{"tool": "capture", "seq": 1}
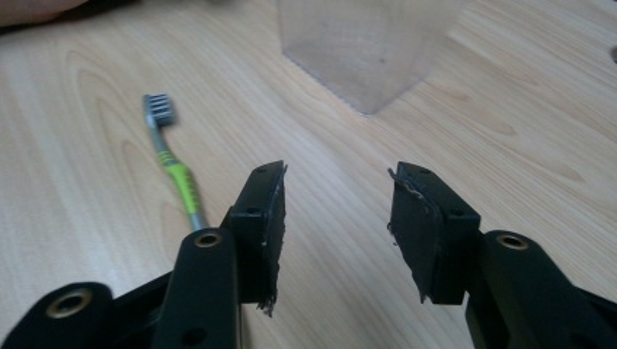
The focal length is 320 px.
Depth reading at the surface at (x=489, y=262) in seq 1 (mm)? Its depth is about 64 mm.
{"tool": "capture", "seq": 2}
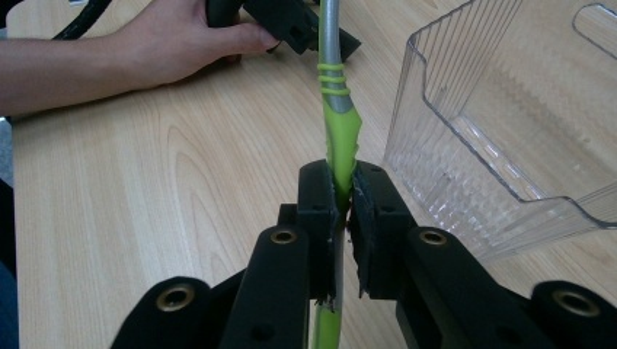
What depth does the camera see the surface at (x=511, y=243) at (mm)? I'd estimate 151 mm.
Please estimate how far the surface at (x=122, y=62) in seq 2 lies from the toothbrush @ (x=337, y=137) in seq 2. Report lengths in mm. My estimate is 223 mm.
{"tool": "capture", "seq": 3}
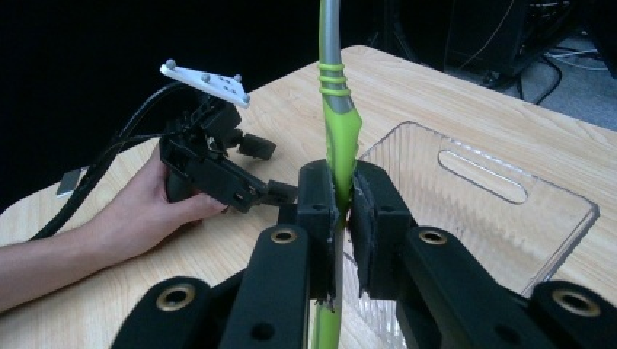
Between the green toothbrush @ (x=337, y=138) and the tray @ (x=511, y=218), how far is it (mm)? I'd say 144 mm.
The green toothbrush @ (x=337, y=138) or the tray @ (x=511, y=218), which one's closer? That's the green toothbrush.
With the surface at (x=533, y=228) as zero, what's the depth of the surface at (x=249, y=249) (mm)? It's 122 mm farther away.
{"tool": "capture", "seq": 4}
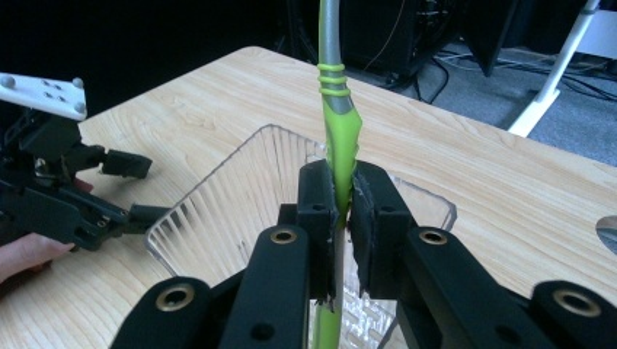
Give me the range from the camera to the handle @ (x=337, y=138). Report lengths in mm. It's 93 mm away.
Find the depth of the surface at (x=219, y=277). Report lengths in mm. Roughly 189 mm.
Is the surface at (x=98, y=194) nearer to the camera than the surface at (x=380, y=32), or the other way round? The surface at (x=98, y=194), by the look of it.
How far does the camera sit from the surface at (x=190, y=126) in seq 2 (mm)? It's about 261 mm away.
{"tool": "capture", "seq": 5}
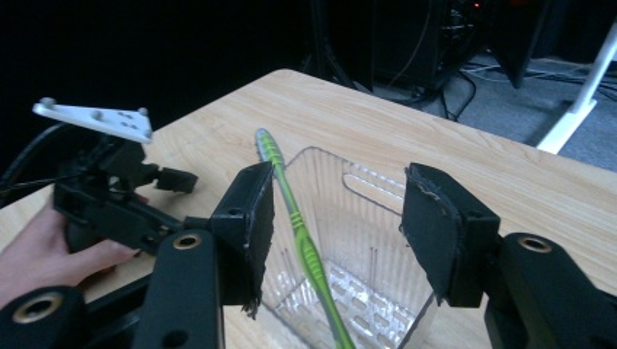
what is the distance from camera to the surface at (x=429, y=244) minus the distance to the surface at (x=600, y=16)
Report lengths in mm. Approximately -1432 mm.
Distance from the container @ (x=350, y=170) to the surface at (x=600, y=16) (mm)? 2057 mm
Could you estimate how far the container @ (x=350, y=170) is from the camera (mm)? It's 193 mm away.
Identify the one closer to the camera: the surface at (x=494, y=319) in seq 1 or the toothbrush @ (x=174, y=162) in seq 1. Looks like the surface at (x=494, y=319) in seq 1.
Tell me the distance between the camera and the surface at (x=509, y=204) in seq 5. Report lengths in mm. 297 mm from the camera.
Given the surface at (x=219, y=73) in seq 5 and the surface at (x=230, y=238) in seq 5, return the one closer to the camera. It looks like the surface at (x=230, y=238) in seq 5 is nearer.
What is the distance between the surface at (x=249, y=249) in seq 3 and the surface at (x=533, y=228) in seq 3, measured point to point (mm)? Looks like 220 mm.
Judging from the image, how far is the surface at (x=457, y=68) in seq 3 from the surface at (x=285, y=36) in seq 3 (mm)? Just about 1056 mm.
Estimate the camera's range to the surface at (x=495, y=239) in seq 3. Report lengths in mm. Depth: 199 mm.
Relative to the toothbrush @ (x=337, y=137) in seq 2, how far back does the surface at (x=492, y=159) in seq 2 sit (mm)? The surface at (x=492, y=159) in seq 2 is farther by 143 mm.
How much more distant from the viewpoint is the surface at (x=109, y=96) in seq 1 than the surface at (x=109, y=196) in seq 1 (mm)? by 44 mm
